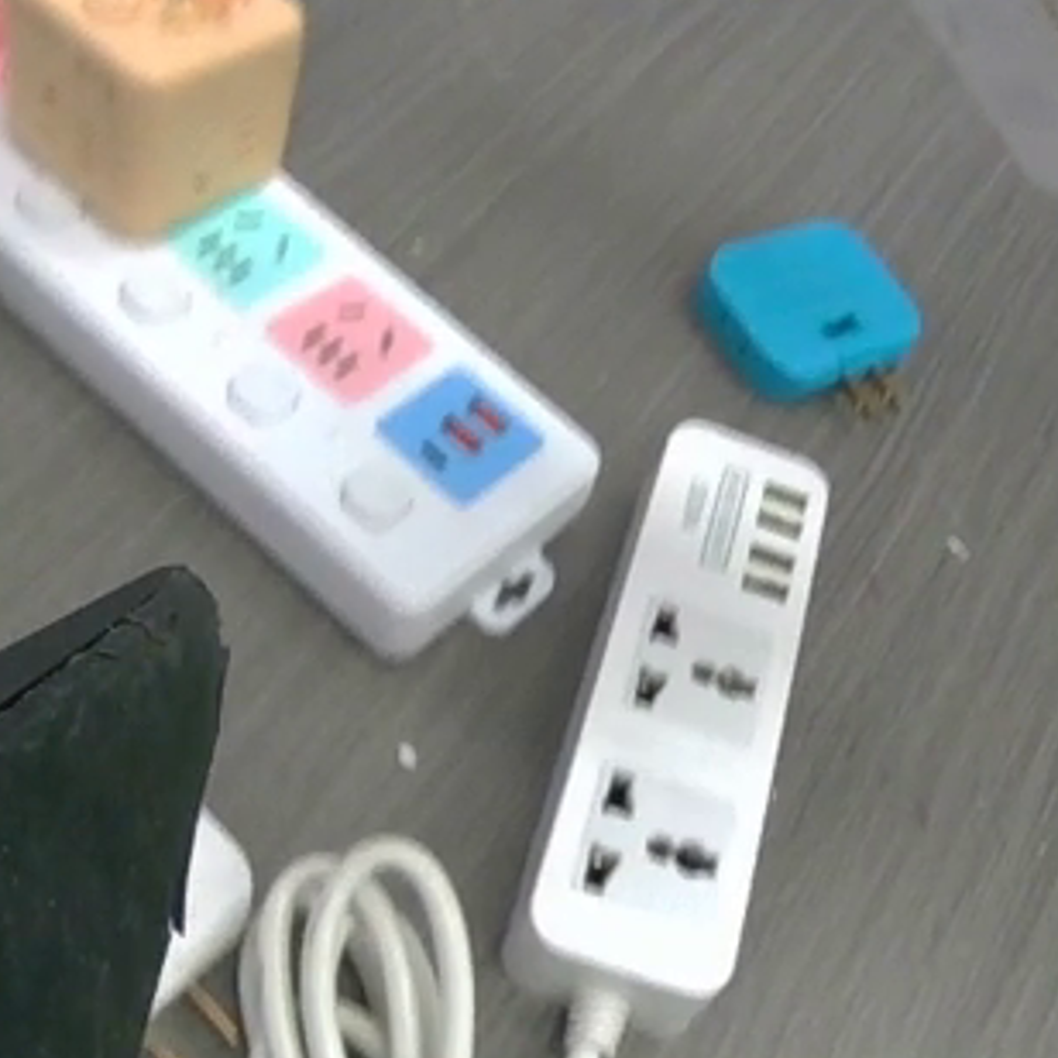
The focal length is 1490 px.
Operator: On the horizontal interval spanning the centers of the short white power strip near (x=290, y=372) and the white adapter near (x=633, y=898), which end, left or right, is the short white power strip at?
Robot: left
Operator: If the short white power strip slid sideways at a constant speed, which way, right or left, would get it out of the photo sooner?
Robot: left
